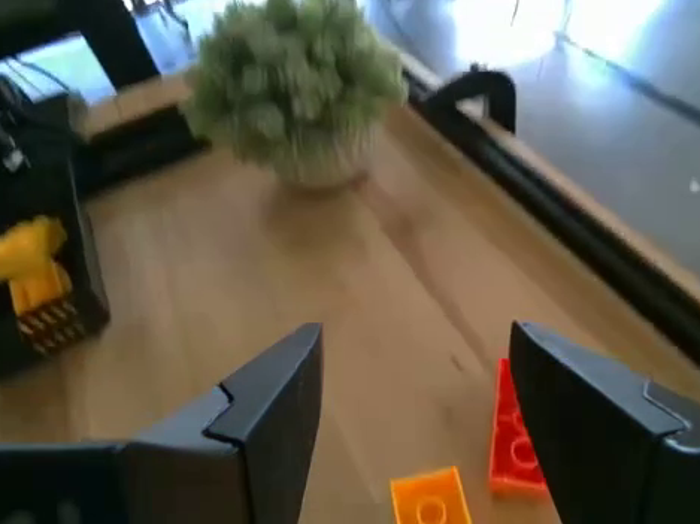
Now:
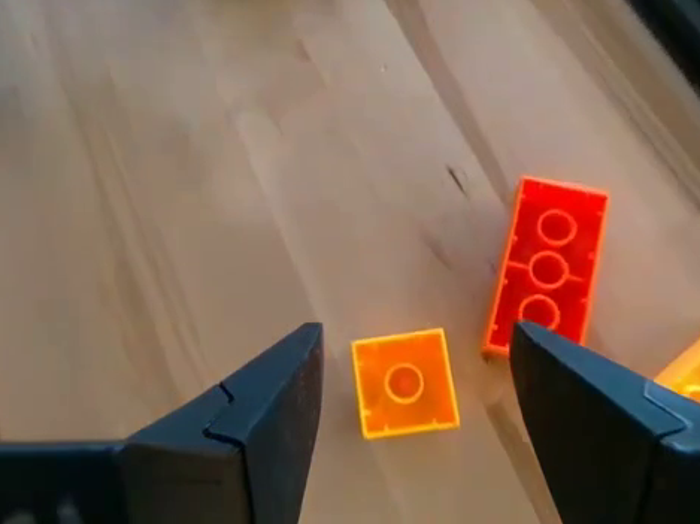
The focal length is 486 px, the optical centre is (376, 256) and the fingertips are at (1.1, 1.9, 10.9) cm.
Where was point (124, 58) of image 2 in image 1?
[219, 300]
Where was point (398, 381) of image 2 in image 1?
[427, 513]
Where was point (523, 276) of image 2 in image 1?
[509, 425]
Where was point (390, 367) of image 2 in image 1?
[420, 502]
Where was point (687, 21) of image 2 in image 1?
[606, 259]
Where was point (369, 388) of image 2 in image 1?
[405, 520]
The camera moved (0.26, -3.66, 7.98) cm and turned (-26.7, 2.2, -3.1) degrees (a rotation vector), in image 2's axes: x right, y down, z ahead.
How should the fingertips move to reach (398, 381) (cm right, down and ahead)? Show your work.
In image 1: (427, 513)
Lens distortion: small
With the camera's turn undone = (427, 513) rotated by (26.7, -2.2, 3.1) degrees = (397, 267)
Parallax in y = 267 − 381 = -114 px
Pixels from centre = 267 − 256 = 11 px
Depth = (focal length × move down − pixels from centre × move ahead) ÷ parallax = (486 × (-3.66) − 11 × 7.98) ÷ (-114) = (-1778.76 − 87.78) ÷ (-114) = -1866.54 ÷ (-114) = 16.4 cm
Right of the camera = (x − centre x) × depth ÷ focal length = (398 − 376) × 16.4 ÷ 486 = 0.7 cm
Down from the camera = (y − centre y) × depth ÷ focal length = (381 − 256) × 16.4 ÷ 486 = 4.2 cm
Offset = (right, down, depth) − fingertips = (0.7, 4.2, 16.4) − (1.1, 1.9, 10.9) = (-0.4, 2.3, 5.5) cm
Would the fingertips close on that exact spot? no
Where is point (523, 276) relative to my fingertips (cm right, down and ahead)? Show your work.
In image 1: (509, 425)
Lens distortion: small
With the camera's turn undone = (509, 425) rotated by (26.7, -2.2, 3.1) degrees = (480, 197)
Parallax in y = 197 − 276 = -79 px
Pixels from centre = 197 − 256 = -59 px
Depth = (focal length × move down − pixels from centre × move ahead) ÷ parallax = (486 × (-3.66) − (-59) × 7.98) ÷ (-79) = (-1778.76 − (-470.82)) ÷ (-79) = -1307.94 ÷ (-79) = 16.6 cm
Right of the camera = (x − centre x) × depth ÷ focal length = (523 − 376) × 16.6 ÷ 486 = 5.0 cm
Down from the camera = (y − centre y) × depth ÷ focal length = (276 − 256) × 16.6 ÷ 486 = 0.7 cm
Offset = (right, down, depth) − fingertips = (5.0, 0.7, 16.6) − (1.1, 1.9, 10.9) = (3.9, -1.2, 5.7) cm
Would the fingertips close on that exact spot? no
